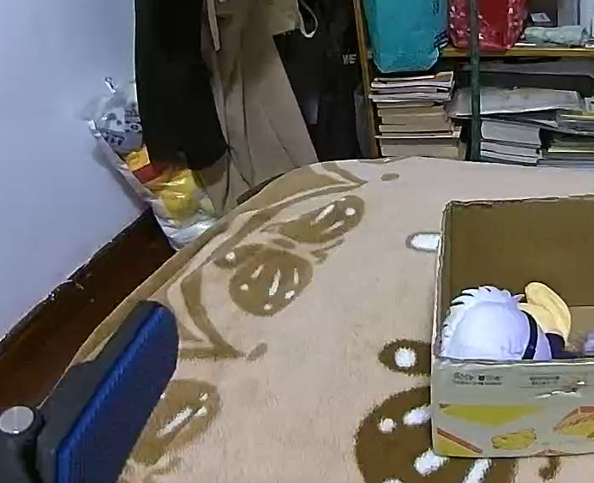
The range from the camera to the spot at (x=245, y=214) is 0.65 metres.
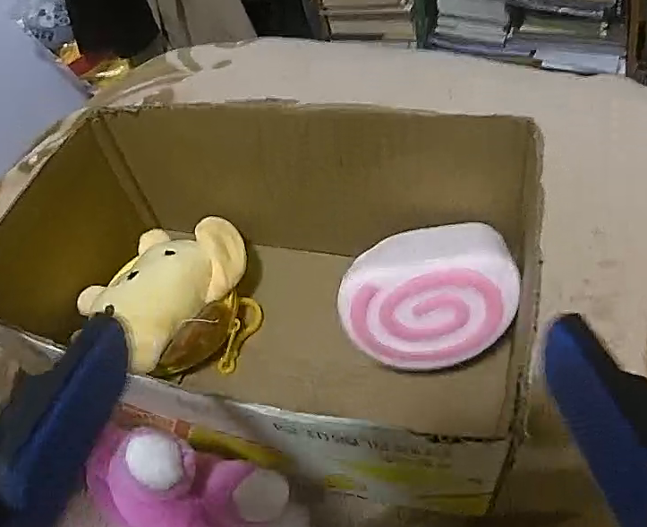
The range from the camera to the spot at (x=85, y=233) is 0.30 metres.
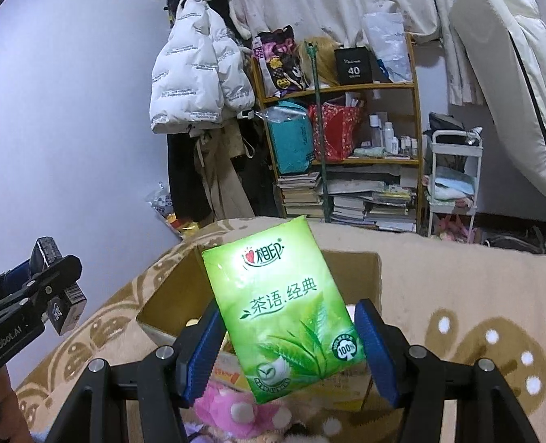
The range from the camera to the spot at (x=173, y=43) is 0.77 metres.
